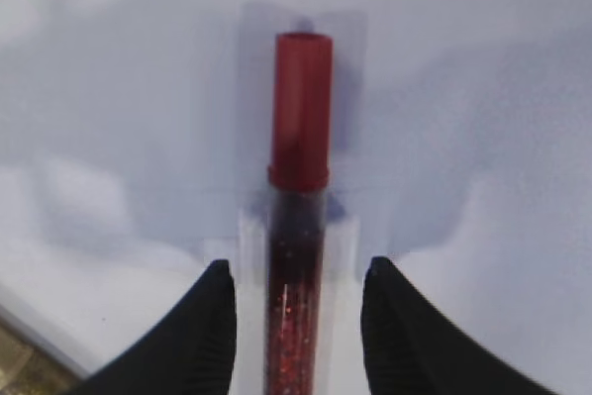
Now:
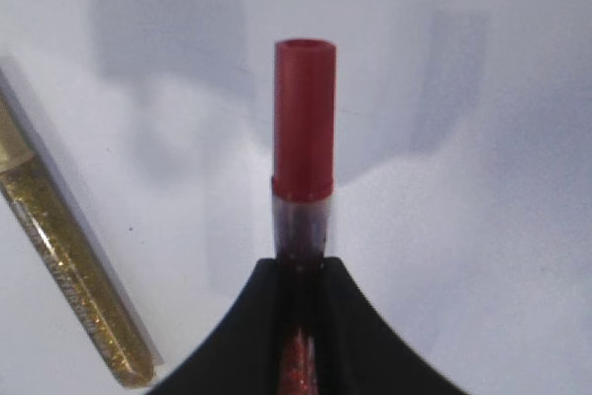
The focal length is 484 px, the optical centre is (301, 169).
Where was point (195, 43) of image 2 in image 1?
[140, 185]
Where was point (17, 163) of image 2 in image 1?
[16, 372]
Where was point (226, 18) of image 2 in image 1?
[160, 148]
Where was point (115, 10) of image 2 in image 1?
[43, 184]
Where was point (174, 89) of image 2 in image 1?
[141, 238]
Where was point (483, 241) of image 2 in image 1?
[567, 278]
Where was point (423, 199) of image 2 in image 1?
[472, 257]
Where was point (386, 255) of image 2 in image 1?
hidden
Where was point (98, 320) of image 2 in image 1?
out of view
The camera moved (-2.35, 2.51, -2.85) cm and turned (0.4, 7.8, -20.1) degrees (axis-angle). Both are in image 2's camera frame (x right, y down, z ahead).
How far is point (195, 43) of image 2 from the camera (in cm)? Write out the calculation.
Match in image 1: (140, 185)
Lens distortion: small
With the camera's turn undone = (140, 185) rotated by (-0.4, -7.8, 20.1) degrees = (68, 118)
Parallax in x = 68 − 195 = -127 px
Pixels from centre = 68 − 301 = -233 px
Depth = (focal length × move right − pixels from centre × move ahead) ÷ parallax = (484 × (-2.35) − (-233) × (-2.85)) ÷ (-127) = (-1137.4 − 664.05) ÷ (-127) = -1801.45 ÷ (-127) = 14.2 cm
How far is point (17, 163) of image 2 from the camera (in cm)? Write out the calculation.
Match in image 1: (16, 372)
Lens distortion: small
With the camera's turn undone = (16, 372) rotated by (-0.4, -7.8, 20.1) degrees = (-143, 263)
Parallax in x = -143 − 17 = -160 px
Pixels from centre = -143 − 301 = -444 px
Depth = (focal length × move right − pixels from centre × move ahead) ÷ parallax = (484 × (-2.35) − (-444) × (-2.85)) ÷ (-160) = (-1137.4 − 1265.4) ÷ (-160) = -2402.8 ÷ (-160) = 15.0 cm
